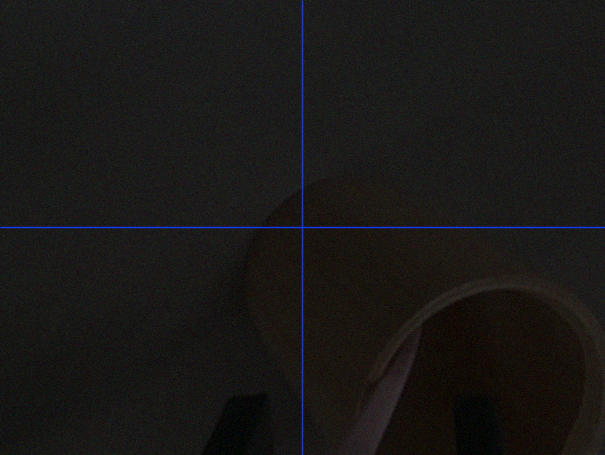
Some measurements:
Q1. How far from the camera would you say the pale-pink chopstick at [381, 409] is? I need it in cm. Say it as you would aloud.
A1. twenty-two centimetres

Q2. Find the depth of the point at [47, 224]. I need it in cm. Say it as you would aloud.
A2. thirty-three centimetres

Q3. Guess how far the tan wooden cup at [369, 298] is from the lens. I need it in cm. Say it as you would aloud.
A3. twenty-six centimetres

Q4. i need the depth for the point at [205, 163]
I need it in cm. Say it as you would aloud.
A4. thirty-four centimetres

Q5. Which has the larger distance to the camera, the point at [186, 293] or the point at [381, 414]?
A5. the point at [186, 293]

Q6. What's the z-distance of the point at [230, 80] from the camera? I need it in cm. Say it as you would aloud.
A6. thirty-three centimetres

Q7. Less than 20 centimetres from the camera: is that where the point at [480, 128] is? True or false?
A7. false

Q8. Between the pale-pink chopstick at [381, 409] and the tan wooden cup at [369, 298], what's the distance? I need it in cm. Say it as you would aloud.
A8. four centimetres

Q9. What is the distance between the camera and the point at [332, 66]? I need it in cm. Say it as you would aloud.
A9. thirty-four centimetres

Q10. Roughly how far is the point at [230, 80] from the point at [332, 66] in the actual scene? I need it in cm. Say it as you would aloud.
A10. four centimetres

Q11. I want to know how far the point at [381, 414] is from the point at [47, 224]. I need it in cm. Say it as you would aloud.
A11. sixteen centimetres

